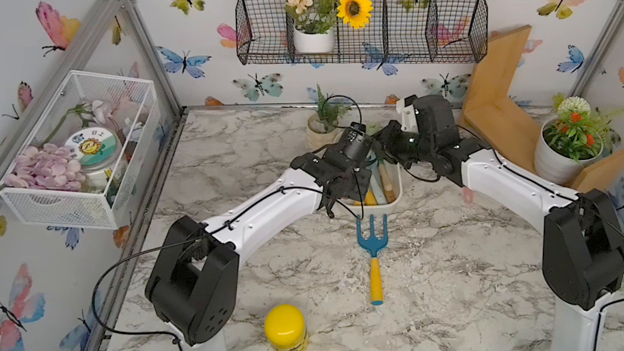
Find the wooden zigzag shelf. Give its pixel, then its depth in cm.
(511, 128), 108.9 cm
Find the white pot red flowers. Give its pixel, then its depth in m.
(577, 136), 0.841 m
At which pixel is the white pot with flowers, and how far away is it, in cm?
(313, 6), 88.1 cm
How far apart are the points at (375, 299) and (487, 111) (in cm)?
58.6
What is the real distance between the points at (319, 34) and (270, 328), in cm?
60.0
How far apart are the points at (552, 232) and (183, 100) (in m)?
1.088
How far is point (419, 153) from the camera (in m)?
0.781
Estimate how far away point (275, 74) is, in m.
1.189
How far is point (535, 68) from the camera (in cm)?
115.0
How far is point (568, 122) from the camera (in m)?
0.846
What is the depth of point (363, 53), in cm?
111.3
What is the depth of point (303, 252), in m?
0.954
